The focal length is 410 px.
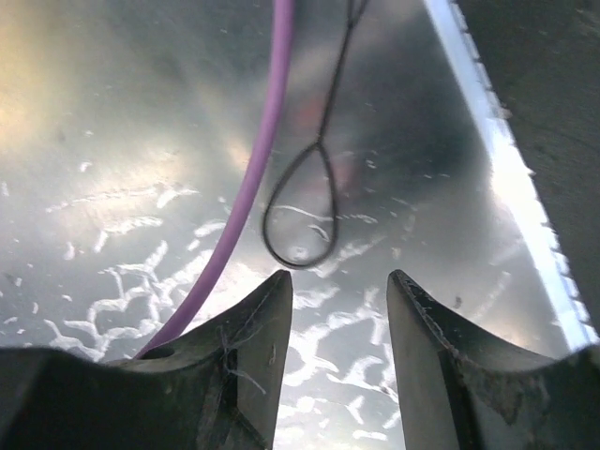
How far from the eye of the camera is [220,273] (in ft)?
0.642

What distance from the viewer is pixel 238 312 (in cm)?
10.2

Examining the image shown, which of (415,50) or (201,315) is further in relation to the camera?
(201,315)

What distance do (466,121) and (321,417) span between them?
0.153m

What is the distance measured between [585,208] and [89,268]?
231 millimetres

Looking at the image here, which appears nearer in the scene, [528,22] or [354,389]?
[528,22]

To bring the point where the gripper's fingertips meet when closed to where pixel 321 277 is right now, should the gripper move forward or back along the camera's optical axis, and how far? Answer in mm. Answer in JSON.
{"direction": "forward", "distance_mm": 32}

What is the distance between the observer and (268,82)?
16.5 cm

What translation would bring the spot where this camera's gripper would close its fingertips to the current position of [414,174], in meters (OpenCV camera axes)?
(0.030, -0.040, 0.007)

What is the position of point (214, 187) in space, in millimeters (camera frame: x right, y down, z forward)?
(-38, -16, 186)

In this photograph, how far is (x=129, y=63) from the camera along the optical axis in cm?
18.4

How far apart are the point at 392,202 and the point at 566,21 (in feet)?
0.280

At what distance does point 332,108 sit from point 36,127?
0.149 metres

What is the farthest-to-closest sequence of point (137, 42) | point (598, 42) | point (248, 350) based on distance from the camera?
point (137, 42)
point (598, 42)
point (248, 350)

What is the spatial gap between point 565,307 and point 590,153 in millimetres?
60

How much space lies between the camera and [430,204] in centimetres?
15.6

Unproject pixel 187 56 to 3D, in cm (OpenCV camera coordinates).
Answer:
(-4.6, -7.0, 17.4)

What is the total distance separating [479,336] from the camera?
8.2cm

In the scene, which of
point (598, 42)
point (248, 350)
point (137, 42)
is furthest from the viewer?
point (137, 42)

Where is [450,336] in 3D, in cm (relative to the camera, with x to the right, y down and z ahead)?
(3.2, 2.3, 8.2)

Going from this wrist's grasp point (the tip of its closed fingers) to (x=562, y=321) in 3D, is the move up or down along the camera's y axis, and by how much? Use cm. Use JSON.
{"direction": "down", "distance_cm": 1.8}

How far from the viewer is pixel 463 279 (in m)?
0.159

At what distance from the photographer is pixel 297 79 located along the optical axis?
16.1 centimetres

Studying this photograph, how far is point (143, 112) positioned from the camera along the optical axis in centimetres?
18.8

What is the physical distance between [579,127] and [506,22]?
0.145 feet

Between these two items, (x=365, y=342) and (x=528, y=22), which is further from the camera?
(x=365, y=342)

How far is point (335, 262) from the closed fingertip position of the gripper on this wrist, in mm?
28
